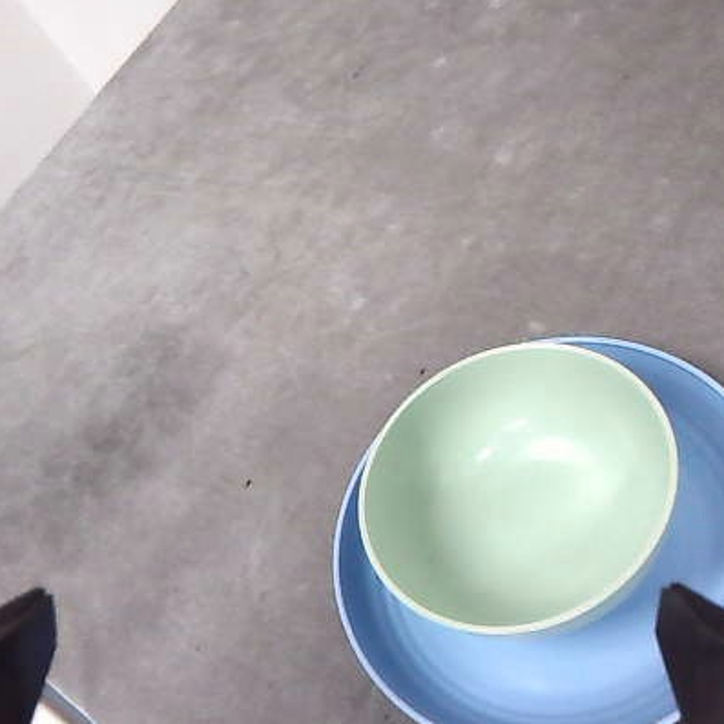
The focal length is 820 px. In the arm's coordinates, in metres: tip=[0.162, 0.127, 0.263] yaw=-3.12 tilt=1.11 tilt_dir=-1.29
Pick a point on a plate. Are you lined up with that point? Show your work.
Plate: at (723, 509)
Going straight down, the gripper lands: below the image
Gap right in the image ≈ 0.053 m
Gap up in the image ≈ 0.136 m
Image right, in the arm's axes = (cos(yaw), sin(yaw)) = (cos(-3.12), sin(-3.12)) = (-1.000, -0.022)
Image up, in the arm's axes = (-sin(yaw), cos(yaw)) = (0.022, -1.000)
Move = gap right × image right + gap up × image up = 0.053 × (-1.000, -0.022) + 0.136 × (0.022, -1.000) = (-0.050, -0.137) m
Target = tip + move = (0.162, 0.127) + (-0.050, -0.137) = (0.112, -0.010) m
Length of the move = √((-0.050)² + (-0.137)²) = 0.146 m
Lined up (within 0.02 m)? 0.146 ≥ 0.02, so no
